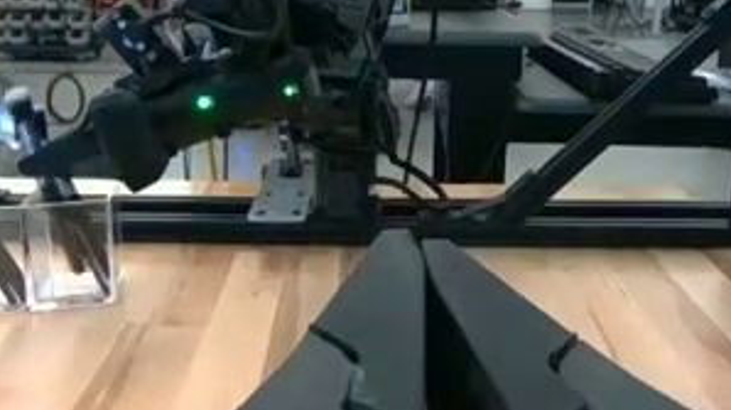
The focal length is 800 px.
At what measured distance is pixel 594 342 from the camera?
53.2 cm

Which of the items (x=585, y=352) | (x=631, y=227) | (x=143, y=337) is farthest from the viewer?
(x=631, y=227)

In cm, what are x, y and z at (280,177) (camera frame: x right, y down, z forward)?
(-8.3, -2.7, 77.2)

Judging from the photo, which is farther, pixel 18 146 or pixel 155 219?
pixel 155 219

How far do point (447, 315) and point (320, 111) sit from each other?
0.559 meters

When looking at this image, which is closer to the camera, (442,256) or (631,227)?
(442,256)

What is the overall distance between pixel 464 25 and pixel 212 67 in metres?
0.548

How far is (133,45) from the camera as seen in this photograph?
1.703 feet

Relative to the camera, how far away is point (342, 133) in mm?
669

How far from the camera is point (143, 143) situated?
49.3 centimetres

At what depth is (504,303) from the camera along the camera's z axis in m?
0.085

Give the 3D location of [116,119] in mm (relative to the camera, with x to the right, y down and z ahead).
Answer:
(-153, -53, 482)

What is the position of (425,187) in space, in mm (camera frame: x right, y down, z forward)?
(60, -19, 809)

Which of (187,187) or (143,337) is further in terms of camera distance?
(187,187)

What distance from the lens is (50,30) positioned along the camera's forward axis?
4.649 metres

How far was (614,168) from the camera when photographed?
910 mm

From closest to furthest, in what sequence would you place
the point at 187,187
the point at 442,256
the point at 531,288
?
the point at 442,256
the point at 531,288
the point at 187,187

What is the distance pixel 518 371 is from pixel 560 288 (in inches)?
21.90

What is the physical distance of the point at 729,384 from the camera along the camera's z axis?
487mm

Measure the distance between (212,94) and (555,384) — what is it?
19.08 inches

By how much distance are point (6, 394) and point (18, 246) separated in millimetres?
128

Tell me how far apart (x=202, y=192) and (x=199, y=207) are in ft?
0.133

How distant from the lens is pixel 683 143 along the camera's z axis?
953 millimetres
